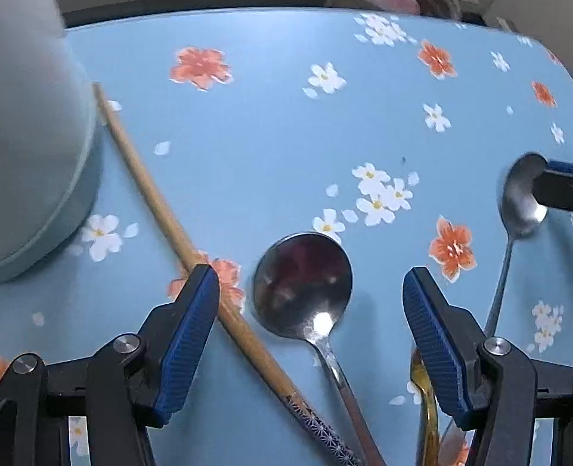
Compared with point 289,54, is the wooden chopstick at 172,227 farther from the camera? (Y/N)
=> N
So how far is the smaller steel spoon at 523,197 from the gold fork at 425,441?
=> The distance is about 142 mm.
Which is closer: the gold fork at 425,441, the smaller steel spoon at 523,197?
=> The gold fork, it seems.
